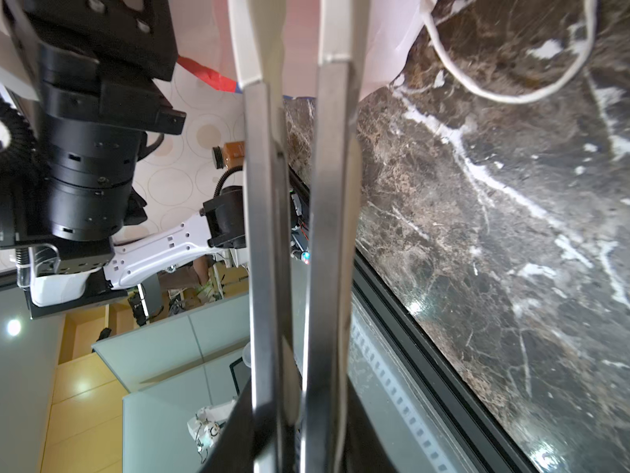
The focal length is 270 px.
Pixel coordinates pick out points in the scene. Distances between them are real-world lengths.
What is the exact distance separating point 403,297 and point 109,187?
276mm

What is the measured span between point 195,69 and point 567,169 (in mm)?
229

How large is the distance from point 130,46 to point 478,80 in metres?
0.205

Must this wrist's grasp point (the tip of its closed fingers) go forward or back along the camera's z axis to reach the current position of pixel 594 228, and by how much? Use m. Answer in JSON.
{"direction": "forward", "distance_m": 0.050}

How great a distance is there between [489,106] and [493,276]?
0.352 ft

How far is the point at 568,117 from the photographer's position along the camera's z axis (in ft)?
0.468

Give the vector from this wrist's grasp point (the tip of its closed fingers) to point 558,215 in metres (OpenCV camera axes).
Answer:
(0.142, -0.061, 0.062)

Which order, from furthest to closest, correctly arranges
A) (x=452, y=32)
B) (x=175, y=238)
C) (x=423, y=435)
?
(x=175, y=238), (x=423, y=435), (x=452, y=32)

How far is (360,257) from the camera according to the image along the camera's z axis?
0.339m

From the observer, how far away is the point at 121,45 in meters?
0.131

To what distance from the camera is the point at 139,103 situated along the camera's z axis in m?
0.132

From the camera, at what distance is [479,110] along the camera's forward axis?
17.8cm

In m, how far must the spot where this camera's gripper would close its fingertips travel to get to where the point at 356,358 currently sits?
0.339

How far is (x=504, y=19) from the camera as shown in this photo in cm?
15.5

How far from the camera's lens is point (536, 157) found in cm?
15.8

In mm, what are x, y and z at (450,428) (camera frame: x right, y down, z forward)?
(131, 174, 266)

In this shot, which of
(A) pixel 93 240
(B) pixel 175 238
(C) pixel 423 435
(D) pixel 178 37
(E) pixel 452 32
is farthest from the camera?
(B) pixel 175 238

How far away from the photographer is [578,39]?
133 mm

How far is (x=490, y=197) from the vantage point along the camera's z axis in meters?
0.185

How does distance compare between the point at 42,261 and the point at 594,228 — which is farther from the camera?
the point at 42,261

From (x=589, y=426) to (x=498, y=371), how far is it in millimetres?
50

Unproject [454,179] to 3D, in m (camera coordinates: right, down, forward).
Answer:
(0.104, -0.040, 0.205)

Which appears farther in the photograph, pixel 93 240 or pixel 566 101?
pixel 93 240

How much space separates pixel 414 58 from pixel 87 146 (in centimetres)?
23.4

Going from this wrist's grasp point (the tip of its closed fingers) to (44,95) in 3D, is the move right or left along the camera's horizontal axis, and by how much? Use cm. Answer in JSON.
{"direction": "left", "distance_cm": 11.1}

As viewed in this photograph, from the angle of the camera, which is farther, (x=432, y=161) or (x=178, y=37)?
(x=432, y=161)

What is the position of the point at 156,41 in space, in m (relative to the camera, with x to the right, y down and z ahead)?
(-0.089, -0.102, 0.142)
